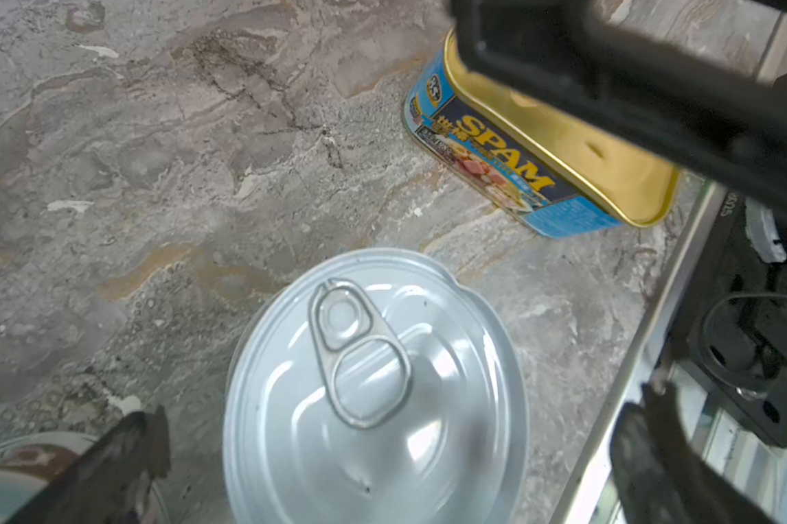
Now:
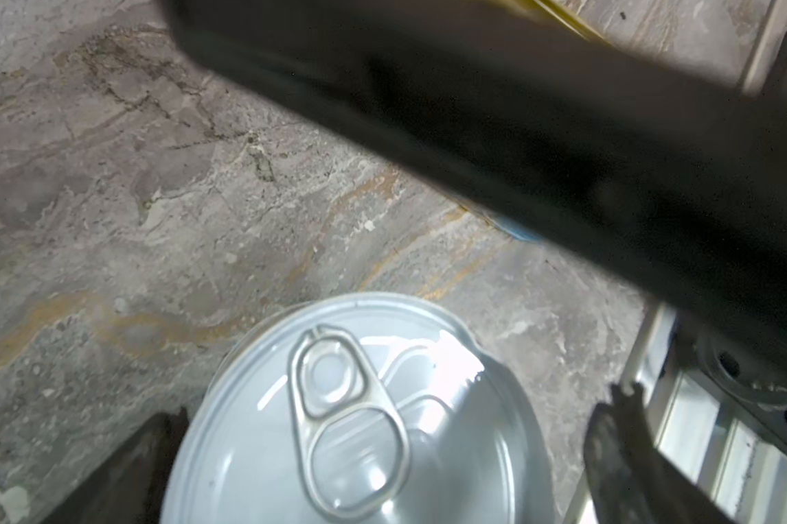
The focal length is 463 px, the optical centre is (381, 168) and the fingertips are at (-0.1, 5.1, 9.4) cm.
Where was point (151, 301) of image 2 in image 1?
[241, 257]
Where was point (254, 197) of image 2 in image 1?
[325, 180]
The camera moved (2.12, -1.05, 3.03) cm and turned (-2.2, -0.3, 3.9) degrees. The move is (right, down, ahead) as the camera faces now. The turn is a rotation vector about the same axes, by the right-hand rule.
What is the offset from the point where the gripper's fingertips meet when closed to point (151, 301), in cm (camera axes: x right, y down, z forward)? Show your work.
In image 1: (241, 257)
Lens distortion: small
Without the rotation = (241, 257) rotated by (2.2, 0.3, -3.9) degrees = (250, 248)
Parallax in x = 250 - 151 = 99 px
Pixels from centre = 250 - 381 = -131 px
Depth = (focal length · move right - pixels from centre · move ahead) / parallax = (463 · 2.12 - (-131) · 3.03) / 99 = (981.56 - (-396.93)) / 99 = 1378.49 / 99 = 13.9 cm
Right of the camera ≈ -6.9 cm
Down from the camera ≈ 3.7 cm
From the fingertips = (right, down, depth) - fingertips = (-6.9, 3.7, 13.9) - (-0.1, 5.1, 9.4) = (-6.8, -1.4, 4.5) cm
Is that point where the fingertips would close? no
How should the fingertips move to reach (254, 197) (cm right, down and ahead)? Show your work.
In image 1: (325, 180)
Lens distortion: small
Without the rotation = (325, 180) rotated by (2.2, 0.3, -3.9) degrees = (328, 166)
Parallax in x = 328 - 254 = 74 px
Pixels from centre = 328 - 381 = -53 px
Depth = (focal length · move right - pixels from centre · move ahead) / parallax = (463 · 2.12 - (-53) · 3.03) / 74 = (981.56 - (-160.59)) / 74 = 1142.15 / 74 = 15.4 cm
Right of the camera = (x - centre x) · depth / focal length = (254 - 381) · 15.4 / 463 = -4.2 cm
Down from the camera = (y - centre y) · depth / focal length = (197 - 168) · 15.4 / 463 = 1.0 cm
From the fingertips = (right, down, depth) - fingertips = (-4.2, 1.0, 15.4) - (-0.1, 5.1, 9.4) = (-4.1, -4.1, 6.0) cm
Is that point where the fingertips would close? no
